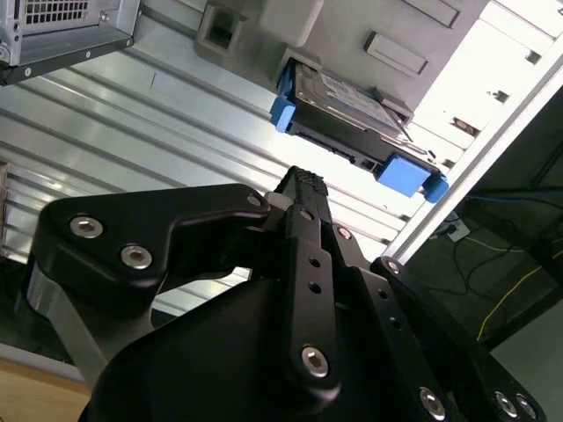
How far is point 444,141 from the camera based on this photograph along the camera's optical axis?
367 millimetres

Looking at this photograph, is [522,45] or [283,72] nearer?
[283,72]

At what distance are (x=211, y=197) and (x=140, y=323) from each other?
1.65 inches

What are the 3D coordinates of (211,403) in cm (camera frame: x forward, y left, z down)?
(5.6, 1.1, 3.1)

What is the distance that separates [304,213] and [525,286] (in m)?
1.786

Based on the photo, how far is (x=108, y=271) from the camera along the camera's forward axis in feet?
0.213

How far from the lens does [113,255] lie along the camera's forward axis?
0.223 ft

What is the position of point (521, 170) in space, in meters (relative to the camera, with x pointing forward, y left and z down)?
(1.222, -0.854, -0.139)

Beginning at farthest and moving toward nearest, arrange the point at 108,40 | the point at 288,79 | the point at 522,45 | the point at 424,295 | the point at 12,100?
the point at 12,100 → the point at 522,45 → the point at 108,40 → the point at 288,79 → the point at 424,295

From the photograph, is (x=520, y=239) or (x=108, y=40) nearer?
(x=108, y=40)

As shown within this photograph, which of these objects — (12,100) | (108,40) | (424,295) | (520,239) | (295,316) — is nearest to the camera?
(295,316)

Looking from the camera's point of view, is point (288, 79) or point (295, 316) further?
point (288, 79)

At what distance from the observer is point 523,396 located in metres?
0.084

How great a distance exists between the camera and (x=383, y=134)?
0.211 m

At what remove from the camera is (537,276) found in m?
1.482

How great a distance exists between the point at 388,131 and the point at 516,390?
0.168m

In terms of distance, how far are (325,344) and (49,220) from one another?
60mm

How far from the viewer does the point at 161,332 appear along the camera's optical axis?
6.4cm

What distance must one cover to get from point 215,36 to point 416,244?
327 millimetres

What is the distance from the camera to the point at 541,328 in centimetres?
155.4

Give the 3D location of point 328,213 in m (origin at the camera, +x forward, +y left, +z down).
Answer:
(0.136, -0.019, 0.001)

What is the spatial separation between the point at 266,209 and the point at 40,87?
36.5 centimetres

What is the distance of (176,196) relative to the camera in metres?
0.094
